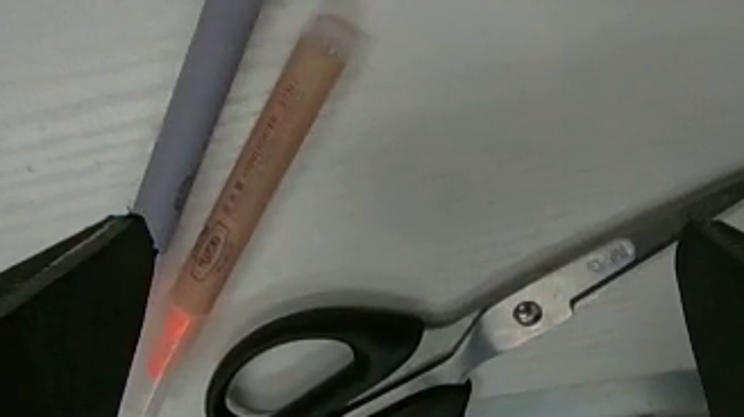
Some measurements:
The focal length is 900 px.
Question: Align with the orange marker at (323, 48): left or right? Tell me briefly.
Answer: Should be left.

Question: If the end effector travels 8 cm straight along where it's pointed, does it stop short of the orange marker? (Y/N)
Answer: N

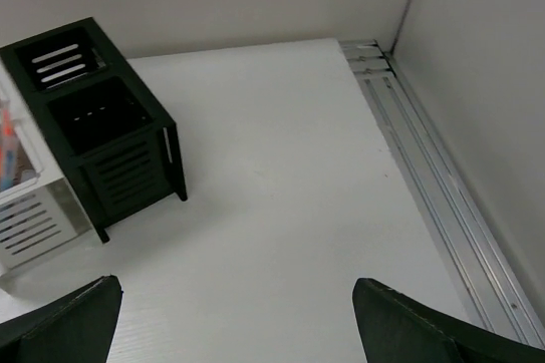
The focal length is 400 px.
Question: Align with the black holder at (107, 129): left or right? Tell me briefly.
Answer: Should be left.

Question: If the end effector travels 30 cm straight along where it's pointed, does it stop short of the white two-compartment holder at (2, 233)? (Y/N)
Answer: N

